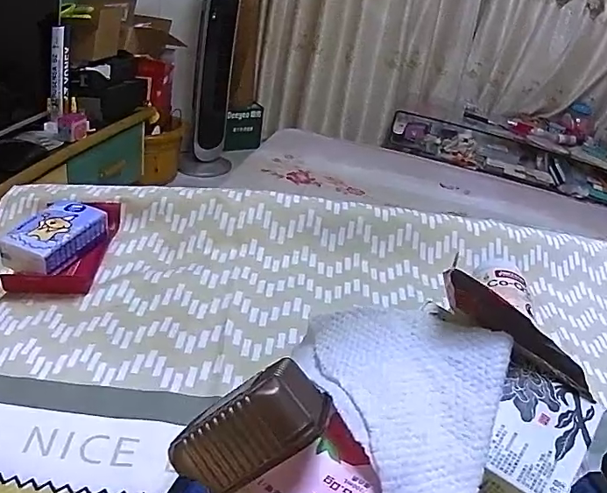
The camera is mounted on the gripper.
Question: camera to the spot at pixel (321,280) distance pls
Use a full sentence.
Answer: From the viewpoint of this photo, the spot at pixel (321,280) is 40.0 centimeters away.

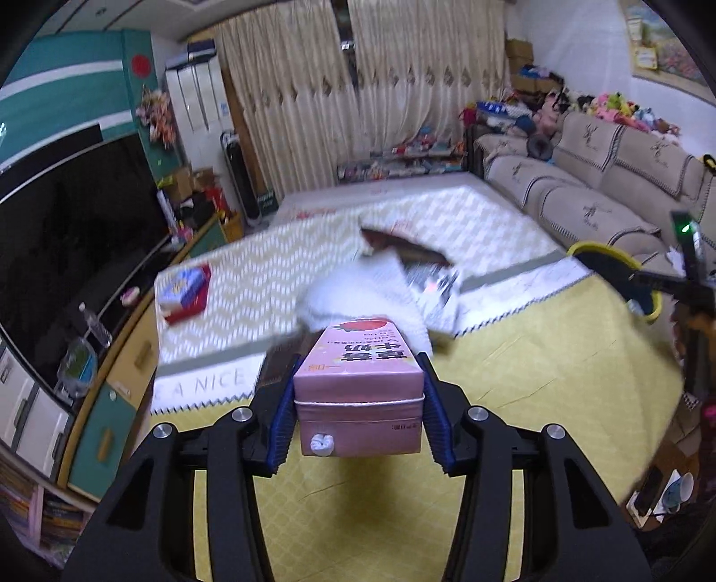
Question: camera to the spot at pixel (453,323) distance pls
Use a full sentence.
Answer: From the viewpoint of this photo, the spot at pixel (453,323) is 22.9 centimeters away.

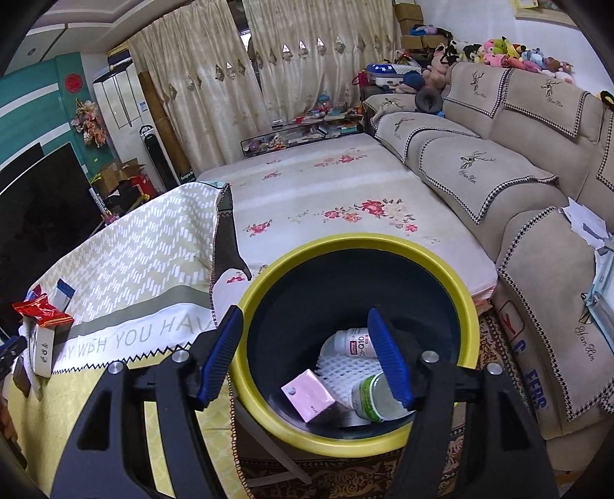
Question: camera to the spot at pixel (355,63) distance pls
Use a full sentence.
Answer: From the viewpoint of this photo, the spot at pixel (355,63) is 190.3 centimeters away.

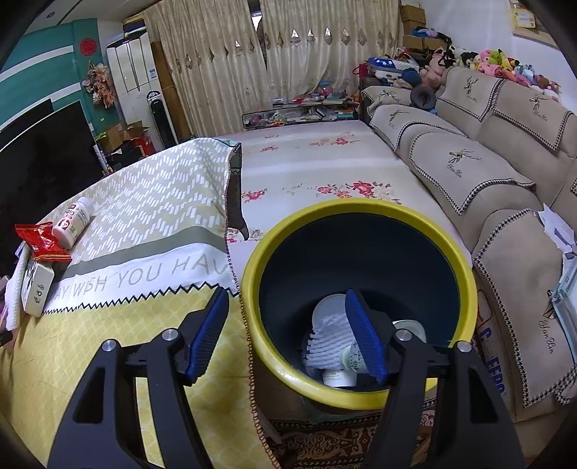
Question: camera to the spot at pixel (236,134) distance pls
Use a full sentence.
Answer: From the viewpoint of this photo, the spot at pixel (236,134) is 217.5 centimeters away.

